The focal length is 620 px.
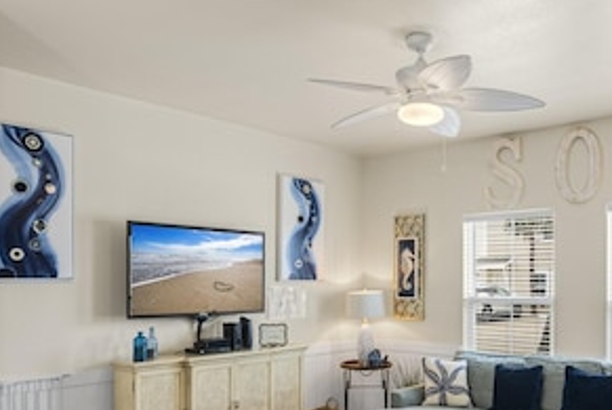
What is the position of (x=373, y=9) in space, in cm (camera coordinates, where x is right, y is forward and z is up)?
(34, 307, 90)

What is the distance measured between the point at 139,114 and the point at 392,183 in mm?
2404

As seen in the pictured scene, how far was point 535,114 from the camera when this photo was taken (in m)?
4.62

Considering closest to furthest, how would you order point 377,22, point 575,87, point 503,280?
point 377,22
point 575,87
point 503,280

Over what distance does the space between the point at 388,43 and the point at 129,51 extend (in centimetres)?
147

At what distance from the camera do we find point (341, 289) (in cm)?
606

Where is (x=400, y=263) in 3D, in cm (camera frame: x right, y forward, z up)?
(94, 598, -58)

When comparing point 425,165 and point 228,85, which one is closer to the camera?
point 228,85

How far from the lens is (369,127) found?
207 inches

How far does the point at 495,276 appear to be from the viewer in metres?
5.28

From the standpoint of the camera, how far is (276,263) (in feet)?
18.1

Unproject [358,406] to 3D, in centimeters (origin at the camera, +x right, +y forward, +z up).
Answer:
(49, 558, -188)

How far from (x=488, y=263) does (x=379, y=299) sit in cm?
107

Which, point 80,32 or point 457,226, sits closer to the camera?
point 80,32

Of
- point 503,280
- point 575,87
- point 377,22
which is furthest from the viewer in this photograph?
point 503,280

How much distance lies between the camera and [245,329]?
4.92 meters

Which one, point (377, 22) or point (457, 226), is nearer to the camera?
point (377, 22)

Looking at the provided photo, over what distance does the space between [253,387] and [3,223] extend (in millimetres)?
1946

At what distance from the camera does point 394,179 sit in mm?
6137

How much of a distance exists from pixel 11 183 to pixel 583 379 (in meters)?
3.86

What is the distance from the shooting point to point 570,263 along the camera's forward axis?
4715mm

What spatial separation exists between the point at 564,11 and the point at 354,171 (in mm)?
3540

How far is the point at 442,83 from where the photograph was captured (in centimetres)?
304
